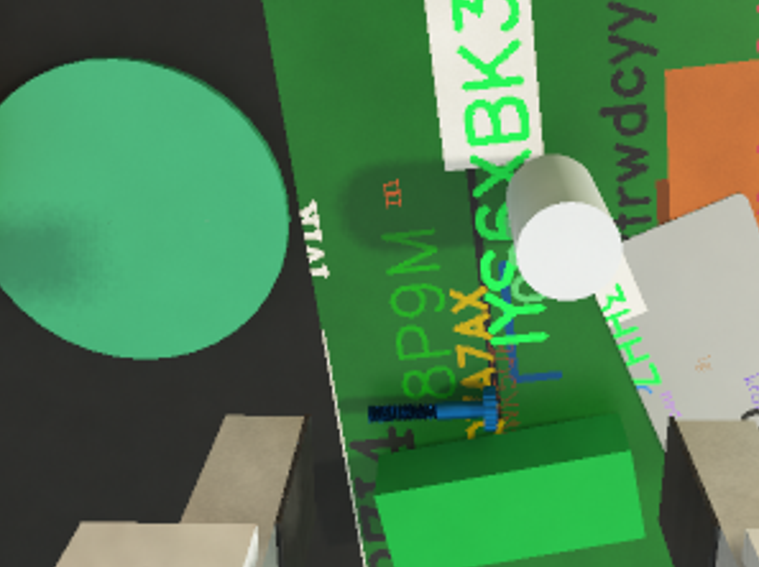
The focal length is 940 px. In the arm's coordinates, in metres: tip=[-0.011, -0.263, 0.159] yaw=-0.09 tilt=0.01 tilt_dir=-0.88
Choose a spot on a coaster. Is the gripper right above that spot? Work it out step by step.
Coaster: pixel (129, 208)
Where the gripper would land: (469, 214)
Error right in the picture ≈ -0.103 m
Error up in the picture ≈ 0.003 m
Picture right, in the arm's axes = (cos(yaw), sin(yaw)) = (cos(-0.09), sin(-0.09)) = (0.996, -0.090)
Picture up, in the arm's axes = (-sin(yaw), cos(yaw)) = (0.090, 0.996)
Move = error right × picture right + error up × picture up = -0.103 × (0.996, -0.090) + 0.003 × (0.090, 0.996) = (-0.102, 0.012) m
Goal = tip + move = (-0.011, -0.263) + (-0.102, 0.012) = (-0.113, -0.251) m
Length of the move = √((-0.102)² + 0.012²) = 0.103 m
Lined up (within 0.02 m)? 0.103 ≥ 0.02, so no
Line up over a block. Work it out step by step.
Block: pixel (509, 496)
Where the gripper would land: (469, 214)
Error right in the picture ≈ 0.014 m
Error up in the picture ≈ -0.087 m
Picture right, in the arm's axes = (cos(yaw), sin(yaw)) = (cos(-0.09), sin(-0.09)) = (0.996, -0.090)
Picture up, in the arm's axes = (-sin(yaw), cos(yaw)) = (0.090, 0.996)
Move = error right × picture right + error up × picture up = 0.014 × (0.996, -0.090) + (-0.087) × (0.090, 0.996) = (0.006, -0.088) m
Goal = tip + move = (-0.011, -0.263) + (0.006, -0.088) = (-0.005, -0.351) m
Length of the move = √(0.006² + (-0.088)²) = 0.088 m
Lined up already (within 0.02 m)? 0.088 ≥ 0.02, so no
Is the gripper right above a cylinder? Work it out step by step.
Cylinder: pixel (560, 228)
Where the gripper would land: (469, 214)
Error right in the picture ≈ 0.023 m
Error up in the picture ≈ 0.012 m
Picture right, in the arm's axes = (cos(yaw), sin(yaw)) = (cos(-0.09), sin(-0.09)) = (0.996, -0.090)
Picture up, in the arm's axes = (-sin(yaw), cos(yaw)) = (0.090, 0.996)
Move = error right × picture right + error up × picture up = 0.023 × (0.996, -0.090) + 0.012 × (0.090, 0.996) = (0.024, 0.010) m
Goal = tip + move = (-0.011, -0.263) + (0.024, 0.010) = (0.013, -0.253) m
Length of the move = √(0.024² + 0.010²) = 0.026 m
Lined up (within 0.02 m)? 0.026 ≥ 0.02, so no
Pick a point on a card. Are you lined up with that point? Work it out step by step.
Card: pixel (709, 323)
Where the gripper would land: (469, 214)
Error right in the picture ≈ 0.078 m
Error up in the picture ≈ -0.036 m
Picture right, in the arm's axes = (cos(yaw), sin(yaw)) = (cos(-0.09), sin(-0.09)) = (0.996, -0.090)
Picture up, in the arm's axes = (-sin(yaw), cos(yaw)) = (0.090, 0.996)
Move = error right × picture right + error up × picture up = 0.078 × (0.996, -0.090) + (-0.036) × (0.090, 0.996) = (0.074, -0.043) m
Goal = tip + move = (-0.011, -0.263) + (0.074, -0.043) = (0.063, -0.306) m
Length of the move = √(0.074² + (-0.043)²) = 0.086 m
Lined up (within 0.02 m)? 0.086 ≥ 0.02, so no
